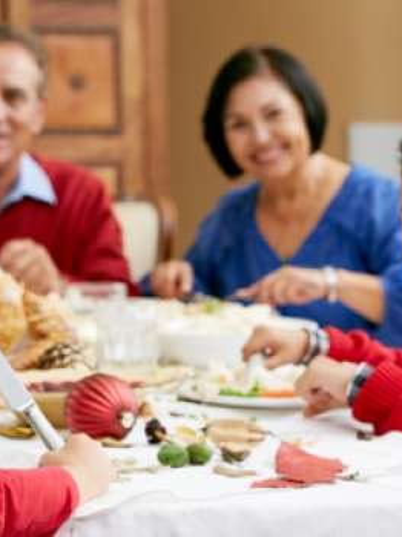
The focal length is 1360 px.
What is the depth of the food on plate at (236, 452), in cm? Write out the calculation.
Edges: (219, 452), (251, 452)
Physical span ≈ 3.0 cm
Span in pixels = 251 - 219 = 32 px
Distance from the camera = focal length · physical span / span in pixels = 1360 · 3.0 / 32 = 127.5 cm
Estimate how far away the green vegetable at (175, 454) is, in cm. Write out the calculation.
Edges: (156, 455), (189, 455)
Physical span ≈ 3.1 cm
Span in pixels = 189 - 156 = 33 px
Distance from the camera = focal length · physical span / span in pixels = 1360 · 3.1 / 33 = 127.8 cm
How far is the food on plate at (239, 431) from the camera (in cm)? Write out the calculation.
Edges: (203, 431), (266, 432)
Physical span ≈ 6.6 cm
Span in pixels = √((266 - 203)² + (432 - 431)²) = 63 px
Distance from the camera = focal length · physical span / span in pixels = 1360 · 6.6 / 63 = 142.5 cm
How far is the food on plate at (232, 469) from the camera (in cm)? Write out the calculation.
Edges: (214, 465), (255, 475)
Physical span ≈ 4.0 cm
Span in pixels = √((255 - 214)² + (475 - 465)²) = 42 px
Distance from the camera = focal length · physical span / span in pixels = 1360 · 4.0 / 42 = 129.5 cm
